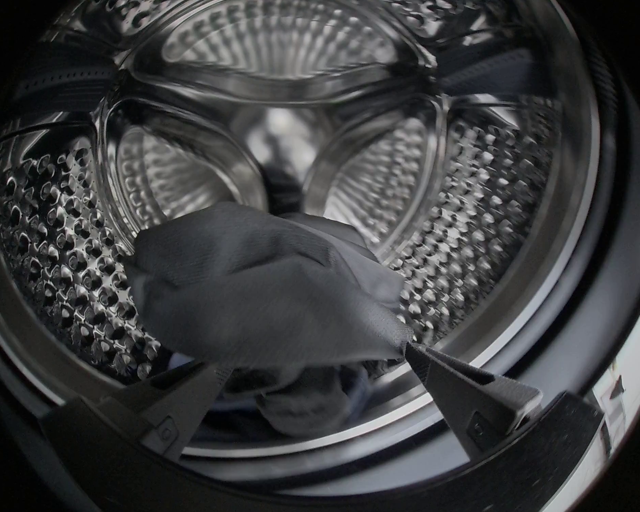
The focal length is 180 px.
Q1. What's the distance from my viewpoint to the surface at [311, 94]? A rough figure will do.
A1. 15 cm

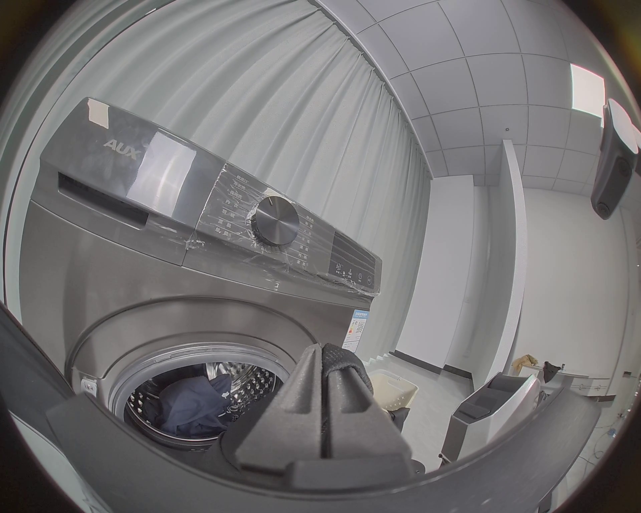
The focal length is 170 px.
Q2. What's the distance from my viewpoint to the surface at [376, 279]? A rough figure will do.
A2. 37 cm

